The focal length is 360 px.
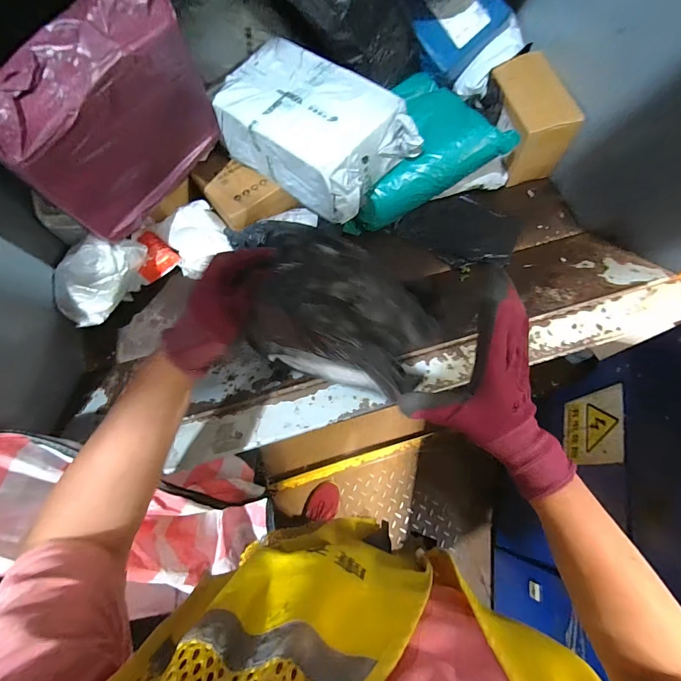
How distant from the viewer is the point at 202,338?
0.959 feet

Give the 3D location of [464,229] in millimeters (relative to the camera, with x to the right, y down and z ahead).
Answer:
(239, -213, 690)

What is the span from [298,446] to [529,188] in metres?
1.02

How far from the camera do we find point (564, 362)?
1286 millimetres

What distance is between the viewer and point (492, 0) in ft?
2.13

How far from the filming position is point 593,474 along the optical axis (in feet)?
2.28

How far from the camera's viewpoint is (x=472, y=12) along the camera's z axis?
65.3 centimetres

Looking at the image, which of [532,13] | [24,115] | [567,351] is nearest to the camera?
[24,115]

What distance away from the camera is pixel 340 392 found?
20.22 inches

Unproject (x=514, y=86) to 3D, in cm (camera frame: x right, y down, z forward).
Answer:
(32.4, -47.1, 66.5)

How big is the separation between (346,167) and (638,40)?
48.5 cm

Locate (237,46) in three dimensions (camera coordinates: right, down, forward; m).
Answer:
(-0.194, -0.551, 0.671)

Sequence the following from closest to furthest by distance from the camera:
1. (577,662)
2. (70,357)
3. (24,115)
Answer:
(577,662) < (24,115) < (70,357)

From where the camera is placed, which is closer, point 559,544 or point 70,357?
point 559,544

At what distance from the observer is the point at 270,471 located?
4.032 feet

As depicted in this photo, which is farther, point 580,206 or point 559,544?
point 580,206

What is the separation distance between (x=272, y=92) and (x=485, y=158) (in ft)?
1.23

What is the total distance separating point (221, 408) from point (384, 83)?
643mm

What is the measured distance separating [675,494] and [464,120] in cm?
66.3

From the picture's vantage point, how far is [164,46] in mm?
472

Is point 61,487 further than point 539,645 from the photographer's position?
Yes

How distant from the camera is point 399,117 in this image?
0.55 m

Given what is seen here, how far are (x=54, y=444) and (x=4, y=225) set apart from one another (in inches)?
15.04
